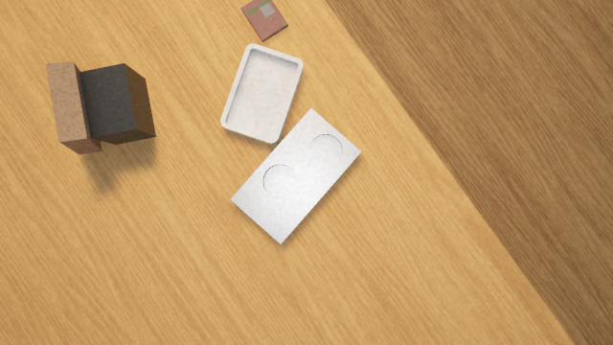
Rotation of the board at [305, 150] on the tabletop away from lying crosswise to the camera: 49°
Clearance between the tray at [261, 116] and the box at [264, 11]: 10 millimeters
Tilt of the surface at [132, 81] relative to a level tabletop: 90°
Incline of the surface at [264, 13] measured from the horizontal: 0°
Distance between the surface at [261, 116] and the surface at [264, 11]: 138 millimeters
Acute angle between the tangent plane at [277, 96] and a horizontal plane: 0°
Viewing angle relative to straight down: 3°
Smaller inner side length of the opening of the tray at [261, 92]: 65 millimeters
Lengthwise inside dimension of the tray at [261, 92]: 102 millimeters
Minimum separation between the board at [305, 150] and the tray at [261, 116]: 4 millimeters
